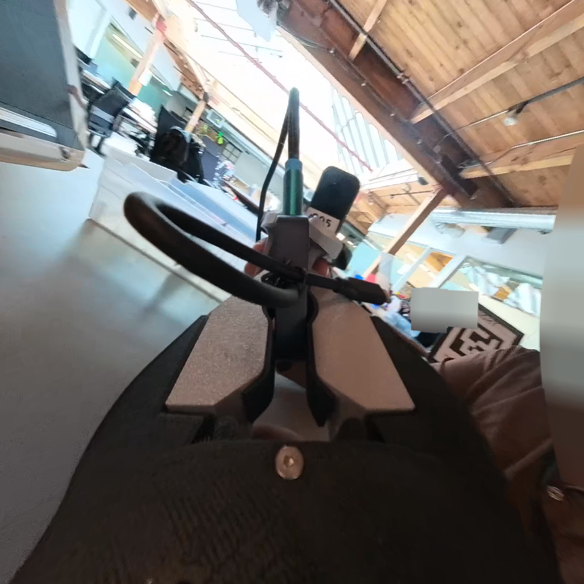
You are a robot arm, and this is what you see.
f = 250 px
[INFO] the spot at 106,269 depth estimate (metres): 0.28
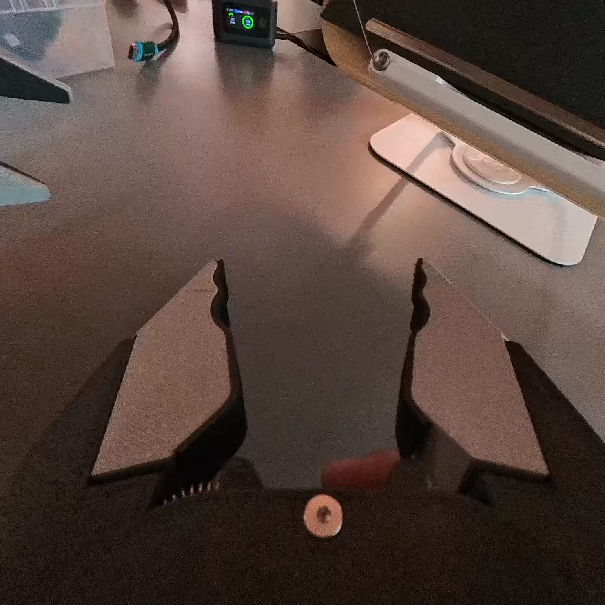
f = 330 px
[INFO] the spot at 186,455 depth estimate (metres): 0.06
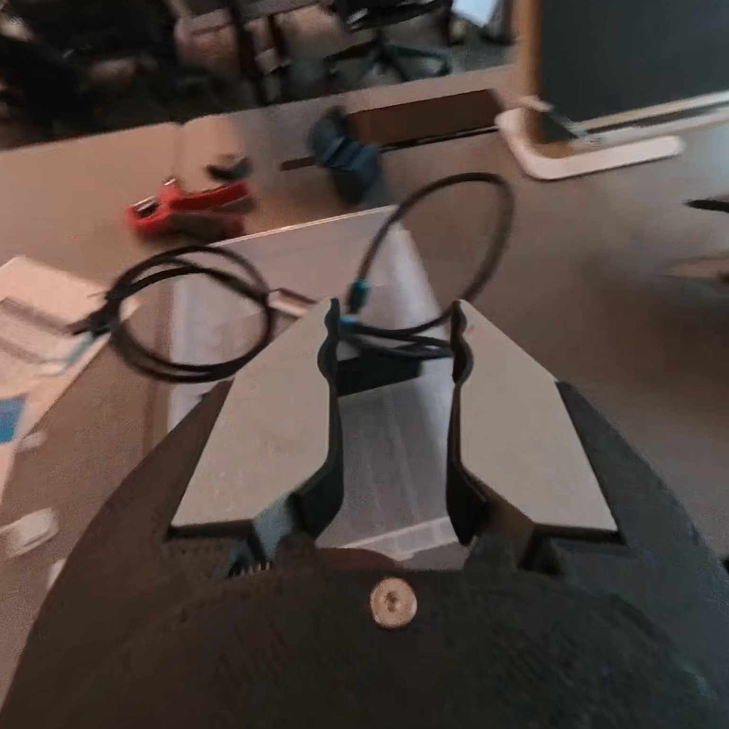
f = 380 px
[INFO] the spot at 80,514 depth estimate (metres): 0.38
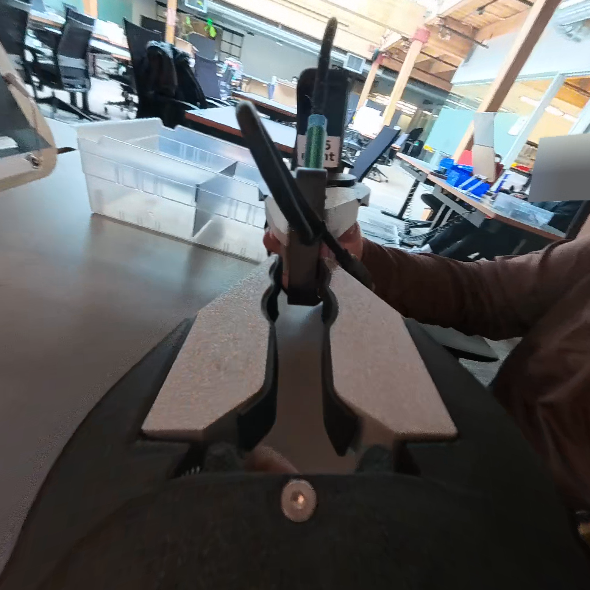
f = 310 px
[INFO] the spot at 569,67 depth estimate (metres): 3.82
